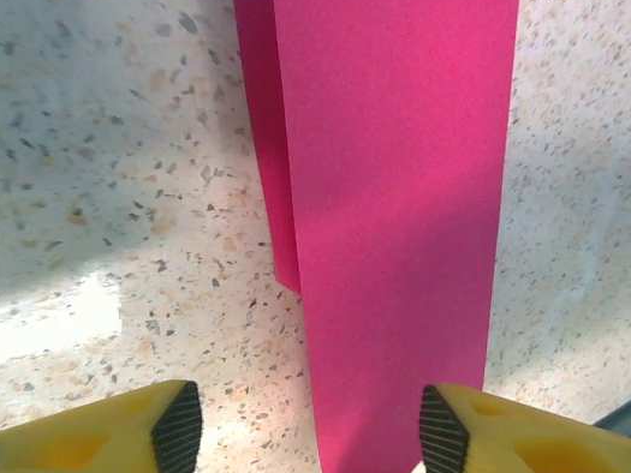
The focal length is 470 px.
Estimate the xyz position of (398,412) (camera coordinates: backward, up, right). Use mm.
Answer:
(-175, -66, 31)

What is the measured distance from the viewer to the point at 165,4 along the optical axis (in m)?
0.10

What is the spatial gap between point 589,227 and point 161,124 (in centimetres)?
21.9

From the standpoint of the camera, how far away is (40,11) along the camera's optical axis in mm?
91

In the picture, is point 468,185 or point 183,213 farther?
point 468,185

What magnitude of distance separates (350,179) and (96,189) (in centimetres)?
6.5

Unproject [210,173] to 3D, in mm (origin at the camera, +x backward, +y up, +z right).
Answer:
(-123, 17, -28)

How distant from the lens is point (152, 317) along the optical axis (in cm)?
12.8

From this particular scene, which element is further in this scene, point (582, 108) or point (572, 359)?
point (572, 359)

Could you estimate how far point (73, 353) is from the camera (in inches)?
4.73

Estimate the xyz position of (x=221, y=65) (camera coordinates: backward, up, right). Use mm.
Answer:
(-114, 42, -23)

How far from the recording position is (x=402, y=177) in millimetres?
142

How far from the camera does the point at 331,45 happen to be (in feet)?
0.37

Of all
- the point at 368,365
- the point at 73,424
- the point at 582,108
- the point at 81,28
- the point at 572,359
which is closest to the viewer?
the point at 73,424

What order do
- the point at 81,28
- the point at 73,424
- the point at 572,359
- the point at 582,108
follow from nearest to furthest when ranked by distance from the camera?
the point at 73,424, the point at 81,28, the point at 582,108, the point at 572,359

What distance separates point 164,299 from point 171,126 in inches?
1.86

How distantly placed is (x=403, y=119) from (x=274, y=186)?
1.66 inches

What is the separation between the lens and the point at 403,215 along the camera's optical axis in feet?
0.48

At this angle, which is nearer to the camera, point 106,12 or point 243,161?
point 106,12

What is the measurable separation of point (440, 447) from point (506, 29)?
131mm

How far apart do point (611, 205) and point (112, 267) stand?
242 mm

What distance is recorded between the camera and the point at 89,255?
11.3cm

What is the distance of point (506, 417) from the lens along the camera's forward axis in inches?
2.88
